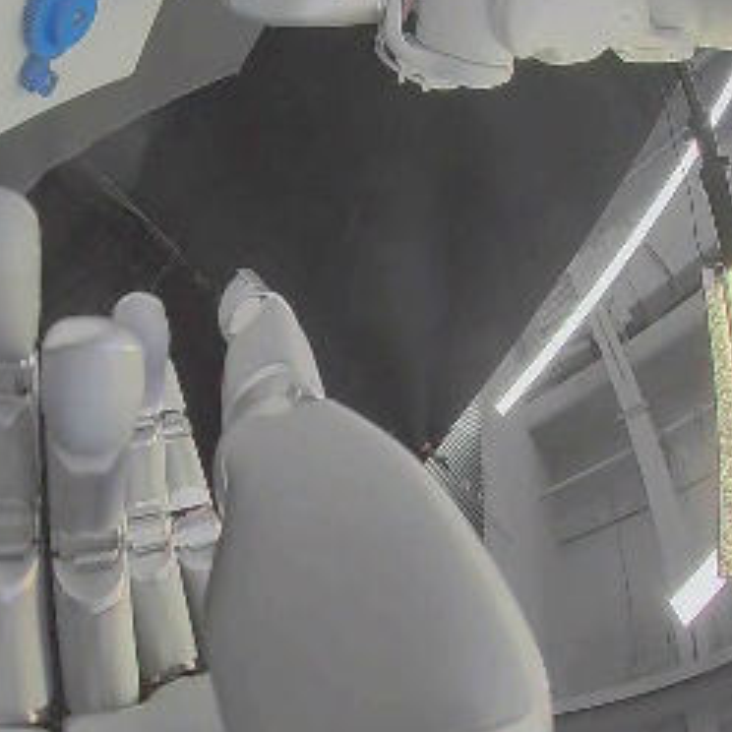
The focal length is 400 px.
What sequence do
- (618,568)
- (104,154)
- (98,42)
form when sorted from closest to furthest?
1. (98,42)
2. (104,154)
3. (618,568)

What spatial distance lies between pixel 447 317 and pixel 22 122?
124.9 cm

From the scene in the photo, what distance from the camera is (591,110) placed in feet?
3.752

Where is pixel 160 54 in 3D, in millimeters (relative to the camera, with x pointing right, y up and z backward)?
(-209, 290, -360)

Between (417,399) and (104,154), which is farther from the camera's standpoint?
(417,399)

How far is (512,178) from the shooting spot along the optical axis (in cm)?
118.3

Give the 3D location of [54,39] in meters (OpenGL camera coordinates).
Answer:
(-0.179, 0.175, -0.169)

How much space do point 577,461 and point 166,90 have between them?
3156 mm

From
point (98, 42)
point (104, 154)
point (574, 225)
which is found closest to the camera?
point (98, 42)

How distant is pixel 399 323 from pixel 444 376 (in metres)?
0.256

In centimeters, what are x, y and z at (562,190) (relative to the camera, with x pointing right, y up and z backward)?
(66.0, 46.7, -123.6)

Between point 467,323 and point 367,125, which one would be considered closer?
point 367,125

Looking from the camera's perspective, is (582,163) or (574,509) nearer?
(582,163)

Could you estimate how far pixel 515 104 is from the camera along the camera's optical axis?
108.1 cm

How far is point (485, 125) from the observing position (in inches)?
43.02

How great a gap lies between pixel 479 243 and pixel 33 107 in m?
1.213

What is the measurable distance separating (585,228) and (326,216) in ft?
2.952

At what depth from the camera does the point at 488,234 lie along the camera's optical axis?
124.5 cm

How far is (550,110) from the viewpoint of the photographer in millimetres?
1112

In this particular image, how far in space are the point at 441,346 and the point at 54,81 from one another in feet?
4.211

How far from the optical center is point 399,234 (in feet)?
3.874

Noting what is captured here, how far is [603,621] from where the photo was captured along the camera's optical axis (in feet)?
7.261

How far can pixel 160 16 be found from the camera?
30.3 cm
